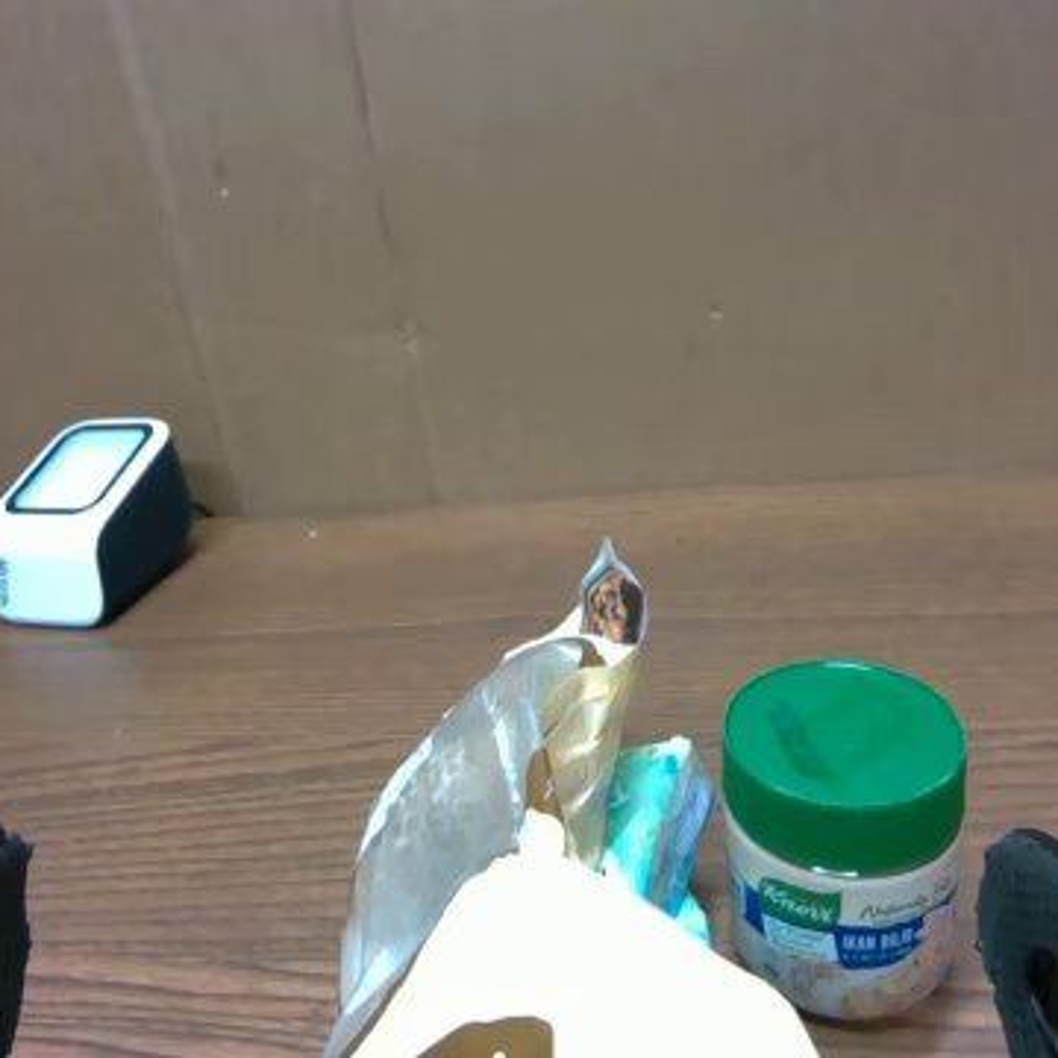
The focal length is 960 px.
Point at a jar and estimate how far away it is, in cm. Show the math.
Pixel: (844, 736)
Endpoints: (727, 840), (956, 840)
Size in the image = 956 - 727 = 229 px
Actual size: about 6.0 cm
Depth = focal length * actual size / size in the image = 960 * 6.0 / 229 = 25.2 cm
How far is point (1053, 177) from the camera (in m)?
0.522
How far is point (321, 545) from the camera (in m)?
0.623
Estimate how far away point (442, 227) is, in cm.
58.5
